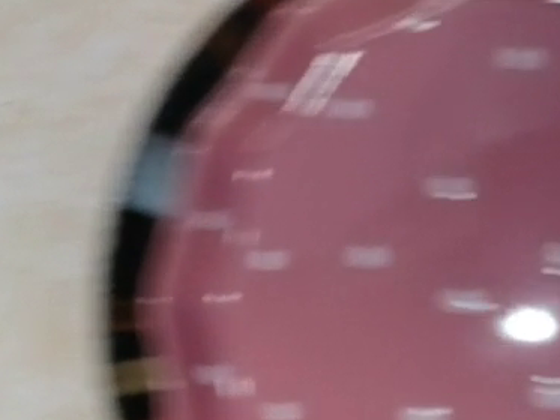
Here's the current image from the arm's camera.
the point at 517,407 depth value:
17.5cm
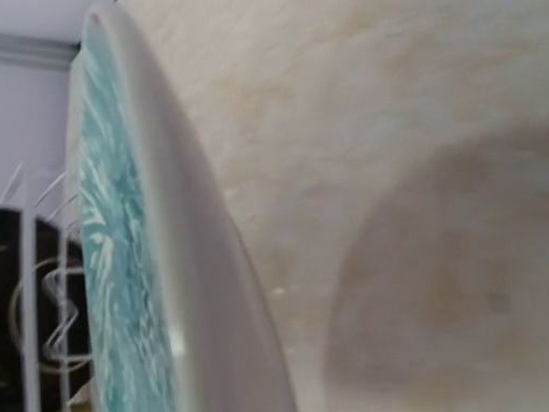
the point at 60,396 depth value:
49.1cm
